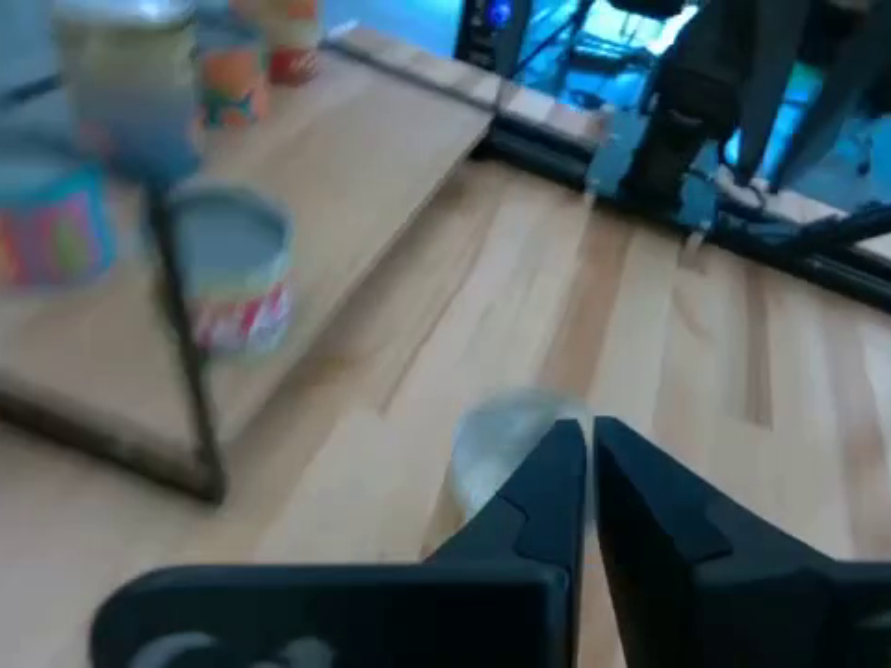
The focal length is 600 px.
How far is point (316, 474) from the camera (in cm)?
30.9
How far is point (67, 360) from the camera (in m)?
0.27
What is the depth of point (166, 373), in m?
0.27
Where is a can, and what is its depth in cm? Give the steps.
Location: (15, 186)
Edge pixels: (23, 138), (23, 286)
Span in the image = 286 - 138 = 148 px
Physical span ≈ 6.9 cm
Distance = focal length × physical span / span in the image = 600 × 6.9 / 148 = 28.0 cm
